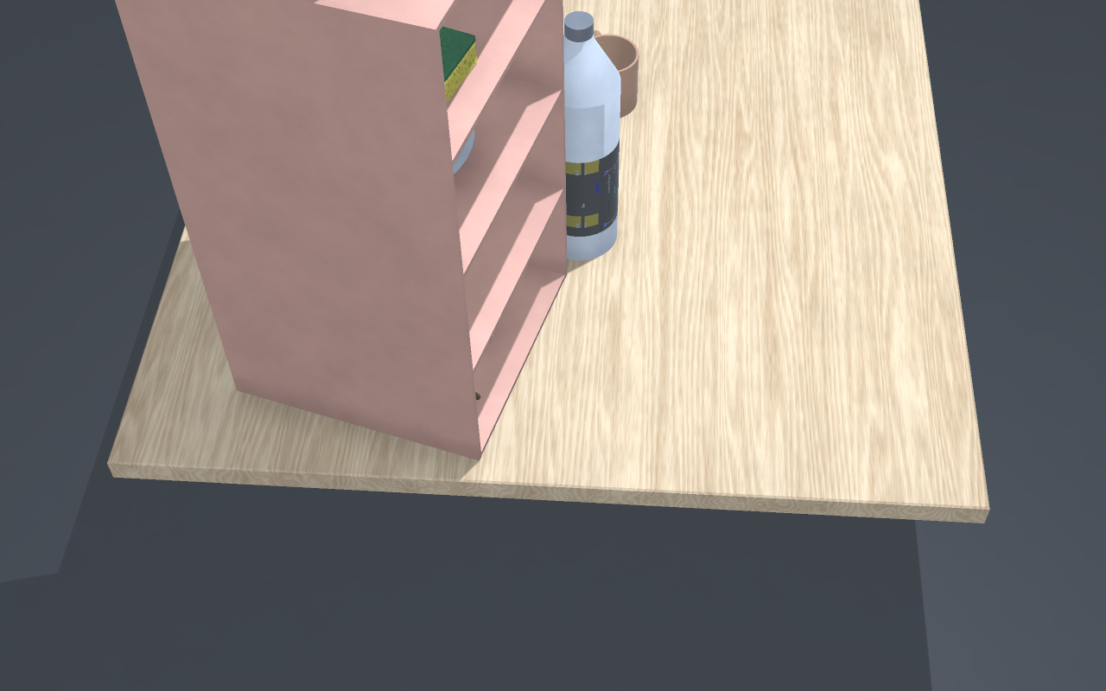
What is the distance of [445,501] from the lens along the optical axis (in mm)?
2240

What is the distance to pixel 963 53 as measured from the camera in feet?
9.500

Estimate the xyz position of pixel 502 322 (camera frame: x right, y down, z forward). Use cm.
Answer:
(-5.6, -2.6, 159.6)

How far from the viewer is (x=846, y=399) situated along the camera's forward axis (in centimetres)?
152.7

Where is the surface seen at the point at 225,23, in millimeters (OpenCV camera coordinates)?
(-257, -253, 1124)

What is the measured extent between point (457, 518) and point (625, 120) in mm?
729

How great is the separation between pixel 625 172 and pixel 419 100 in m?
0.666

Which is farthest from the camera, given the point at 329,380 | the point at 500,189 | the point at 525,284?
the point at 525,284

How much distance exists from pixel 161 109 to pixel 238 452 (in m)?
0.412

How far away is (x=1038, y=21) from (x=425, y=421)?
2.019m

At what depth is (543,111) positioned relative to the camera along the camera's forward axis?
1.405 m

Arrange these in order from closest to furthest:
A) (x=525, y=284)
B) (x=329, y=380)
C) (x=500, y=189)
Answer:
(x=500, y=189)
(x=329, y=380)
(x=525, y=284)

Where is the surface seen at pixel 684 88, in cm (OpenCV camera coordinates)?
(17.0, -33.2, 184.7)

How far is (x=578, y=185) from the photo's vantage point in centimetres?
156.6

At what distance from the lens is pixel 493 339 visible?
1.581 meters

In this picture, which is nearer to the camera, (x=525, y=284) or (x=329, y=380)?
(x=329, y=380)

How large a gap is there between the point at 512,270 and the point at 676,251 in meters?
0.280

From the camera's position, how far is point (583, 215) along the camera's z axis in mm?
1603

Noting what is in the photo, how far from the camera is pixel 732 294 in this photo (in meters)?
1.623

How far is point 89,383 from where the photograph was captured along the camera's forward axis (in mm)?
2400

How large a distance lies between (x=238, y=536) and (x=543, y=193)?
37.20 inches

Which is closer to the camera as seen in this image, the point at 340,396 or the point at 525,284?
the point at 340,396
